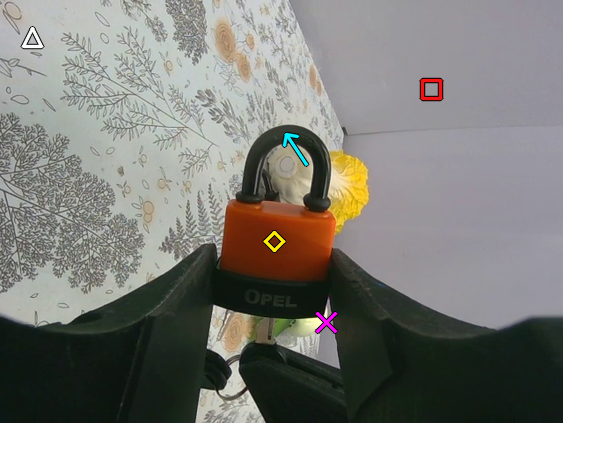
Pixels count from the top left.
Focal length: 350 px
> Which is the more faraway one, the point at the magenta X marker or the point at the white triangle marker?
The point at the magenta X marker.
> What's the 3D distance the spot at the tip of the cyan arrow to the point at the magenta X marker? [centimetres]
68.3 cm.
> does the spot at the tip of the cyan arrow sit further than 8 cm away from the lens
Yes.
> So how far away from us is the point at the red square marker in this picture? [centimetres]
68.0 cm.
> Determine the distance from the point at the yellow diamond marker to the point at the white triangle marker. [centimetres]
17.8 cm.
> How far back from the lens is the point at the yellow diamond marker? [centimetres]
12.3 cm.
